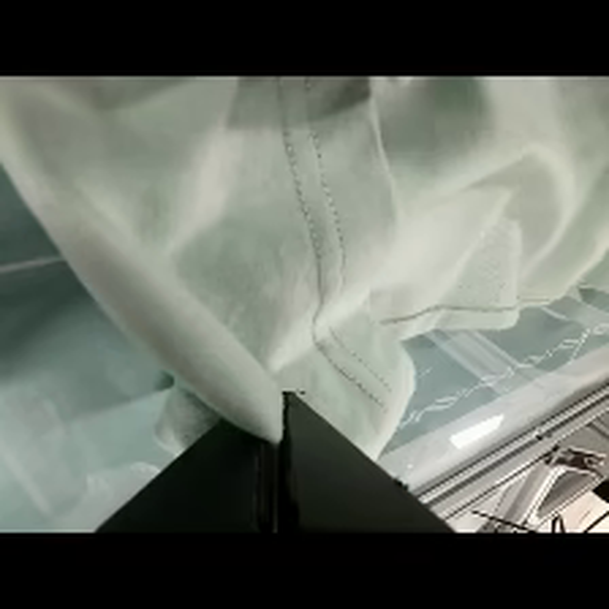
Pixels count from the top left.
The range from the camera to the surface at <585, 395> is 44.7 cm.
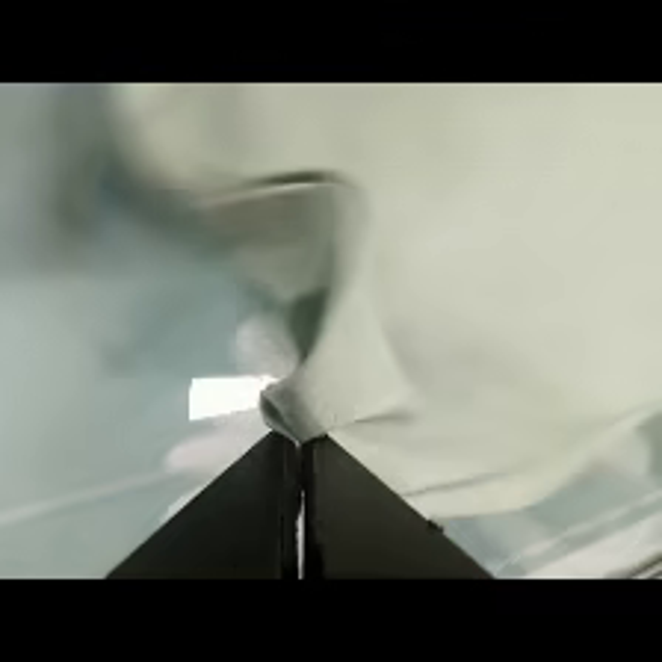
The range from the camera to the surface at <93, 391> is 18.8 cm.
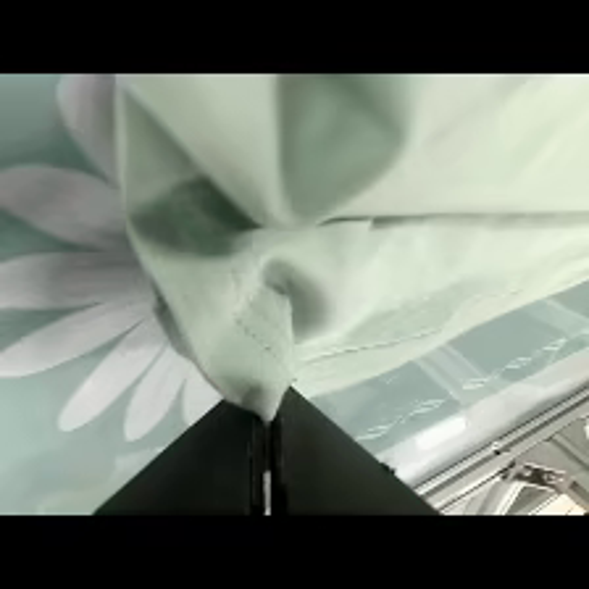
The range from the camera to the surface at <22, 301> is 13.1 cm.
